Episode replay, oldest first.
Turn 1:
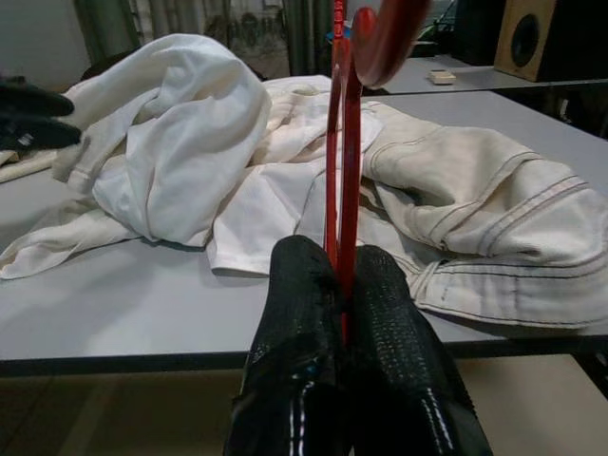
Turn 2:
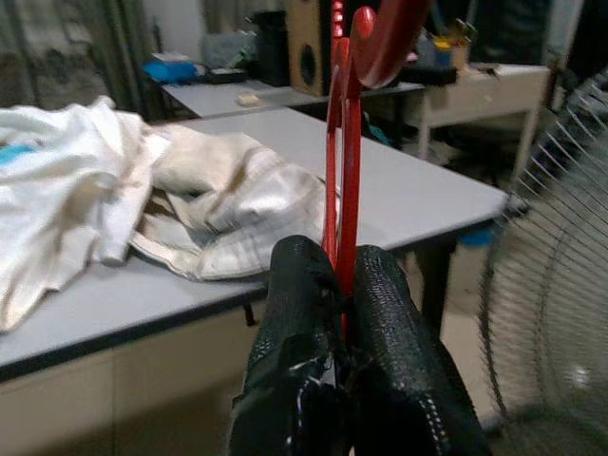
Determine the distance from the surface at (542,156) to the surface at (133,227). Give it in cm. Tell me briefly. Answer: I'd say 35.6 cm.
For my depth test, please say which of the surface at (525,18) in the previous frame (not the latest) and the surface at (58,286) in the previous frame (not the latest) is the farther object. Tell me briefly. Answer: The surface at (525,18) in the previous frame (not the latest) is farther.
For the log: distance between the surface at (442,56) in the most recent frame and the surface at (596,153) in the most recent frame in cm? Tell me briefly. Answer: Somewhere around 106.4 cm.
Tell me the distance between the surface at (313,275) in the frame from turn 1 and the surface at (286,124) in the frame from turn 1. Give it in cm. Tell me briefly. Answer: About 35.8 cm apart.
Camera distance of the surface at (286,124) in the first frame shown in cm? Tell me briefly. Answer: Looks like 41.1 cm.
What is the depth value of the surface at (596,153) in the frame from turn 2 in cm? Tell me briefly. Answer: That's 26.2 cm.
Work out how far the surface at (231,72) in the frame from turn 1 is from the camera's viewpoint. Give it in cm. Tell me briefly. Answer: It's about 30.3 cm away.
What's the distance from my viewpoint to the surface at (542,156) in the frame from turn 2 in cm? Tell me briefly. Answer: Around 30.6 cm.
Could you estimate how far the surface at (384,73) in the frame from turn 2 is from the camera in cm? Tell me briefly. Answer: 6.1 cm from the camera.
